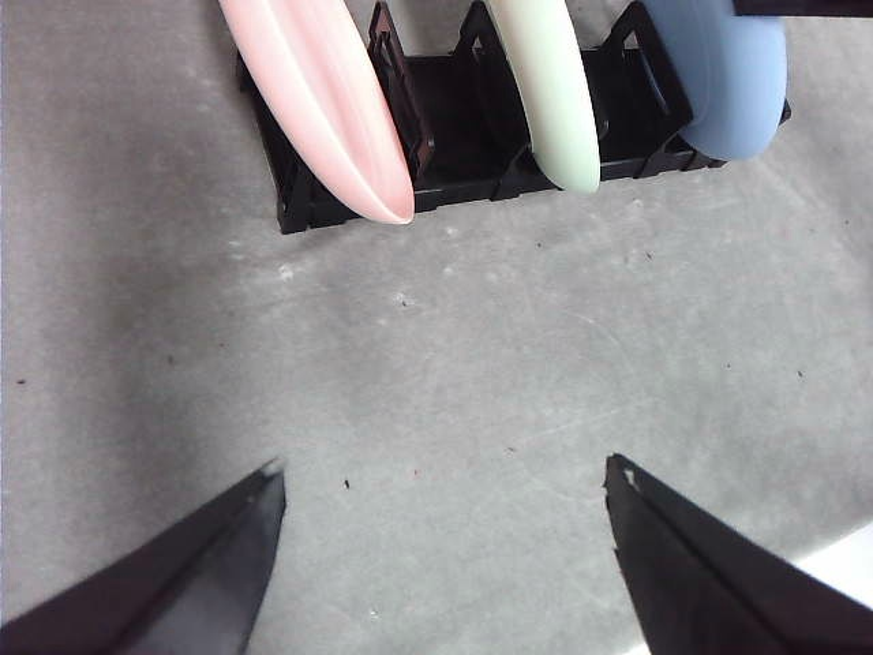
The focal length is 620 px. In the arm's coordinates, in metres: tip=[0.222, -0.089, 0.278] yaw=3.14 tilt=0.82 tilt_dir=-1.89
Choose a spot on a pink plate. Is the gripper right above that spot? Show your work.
Pink plate: at (334, 133)
Spot straight below the gripper: (308, 556)
Offset right in the picture ≈ -0.018 m, after correcting for the viewing angle (in raw pixels, the point is right of the landing spot)
Offset up in the picture ≈ 0.172 m
Picture right, in the arm's axes = (cos(yaw), sin(yaw)) = (cos(3.14), sin(3.14)) = (-1.000, 0.002)
Picture up, in the arm's axes = (-sin(yaw), cos(yaw)) = (-0.002, -1.000)
Move = offset right * picture right + offset up * picture up = -0.018 * (-1.000, 0.002) + 0.172 * (-0.002, -1.000) = (0.018, -0.172) m
New position = tip + move = (0.222, -0.089) + (0.018, -0.172) = (0.240, -0.261) m
Length of the move = sqrt(0.018^2 + (-0.172)^2) = 0.173 m
Lined up (within 0.02 m)? 0.173 >= 0.02, so no
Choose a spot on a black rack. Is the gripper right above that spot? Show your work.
Black rack: at (456, 103)
Spot straight below the gripper: (308, 556)
Offset right in the picture ≈ 0.079 m
Offset up in the picture ≈ 0.319 m
Picture right, in the arm's axes = (cos(yaw), sin(yaw)) = (cos(3.14), sin(3.14)) = (-1.000, 0.002)
Picture up, in the arm's axes = (-sin(yaw), cos(yaw)) = (-0.002, -1.000)
Move = offset right * picture right + offset up * picture up = 0.079 * (-1.000, 0.002) + 0.319 * (-0.002, -1.000) = (-0.080, -0.319) m
New position = tip + move = (0.222, -0.089) + (-0.080, -0.319) = (0.142, -0.408) m
Length of the move = sqrt((-0.080)^2 + (-0.319)^2) = 0.329 m
Lined up (within 0.02 m)? 0.329 >= 0.02, so no
